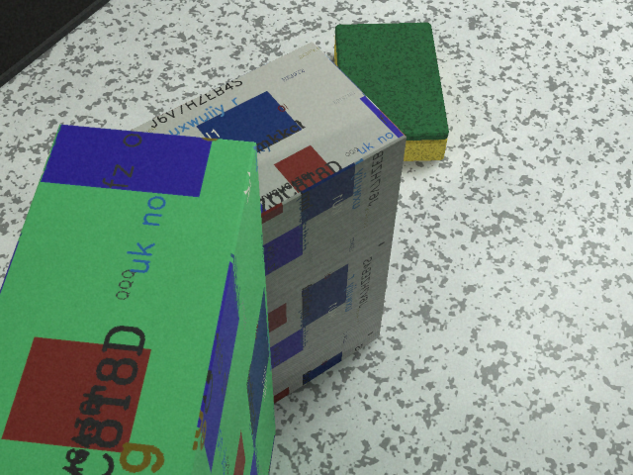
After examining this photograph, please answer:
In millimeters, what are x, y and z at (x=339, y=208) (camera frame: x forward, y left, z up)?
(366, -9, 12)

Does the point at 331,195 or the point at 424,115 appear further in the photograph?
the point at 424,115

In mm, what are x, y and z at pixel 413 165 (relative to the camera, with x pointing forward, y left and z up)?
(557, -59, 43)

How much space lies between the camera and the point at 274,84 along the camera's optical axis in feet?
1.218

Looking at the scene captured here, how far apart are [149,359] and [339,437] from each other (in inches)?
9.39

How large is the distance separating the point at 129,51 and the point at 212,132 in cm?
27.8

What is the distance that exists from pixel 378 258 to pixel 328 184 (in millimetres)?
82

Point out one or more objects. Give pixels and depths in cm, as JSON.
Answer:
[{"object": "sponge", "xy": [399, 80], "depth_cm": 56.1}]

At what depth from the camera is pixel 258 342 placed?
0.341 metres

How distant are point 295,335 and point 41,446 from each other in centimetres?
21.0

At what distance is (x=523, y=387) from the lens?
475 mm

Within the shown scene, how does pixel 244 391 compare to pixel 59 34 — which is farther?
pixel 59 34

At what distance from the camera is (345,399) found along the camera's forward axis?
471mm

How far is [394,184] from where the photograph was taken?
0.379 meters

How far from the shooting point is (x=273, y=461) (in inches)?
17.78

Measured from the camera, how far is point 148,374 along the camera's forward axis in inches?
9.22

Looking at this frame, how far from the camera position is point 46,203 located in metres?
0.264

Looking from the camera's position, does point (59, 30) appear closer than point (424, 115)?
No
